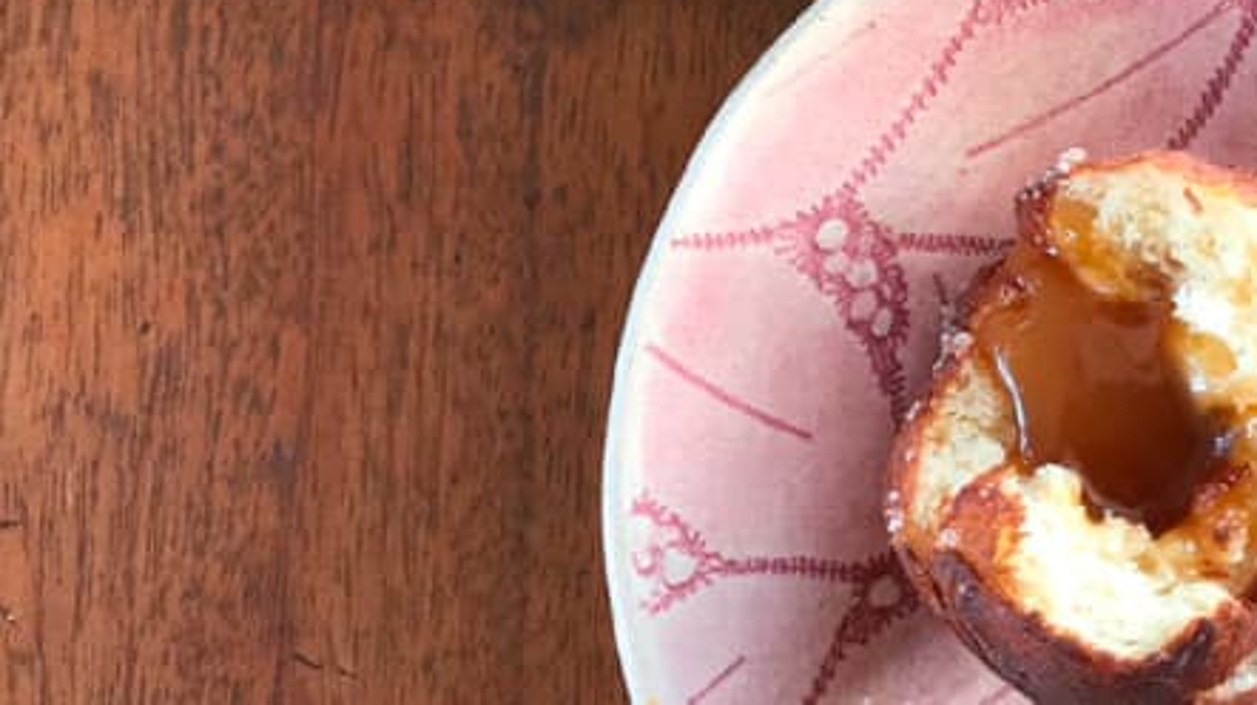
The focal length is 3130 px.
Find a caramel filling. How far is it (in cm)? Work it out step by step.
Pixel: (1099, 390)
Edge pixels: (1008, 262), (1190, 507)
Span in the image = √((1190 − 1008)² + (507 − 262)²) = 305 px
Actual span ≈ 3.8 cm
Distance from the camera = focal length × actual span / span in the image = 3130 × 3.8 / 305 = 39.0 cm
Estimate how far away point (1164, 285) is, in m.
0.39
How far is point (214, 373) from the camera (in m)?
0.43
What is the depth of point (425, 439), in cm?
43.2
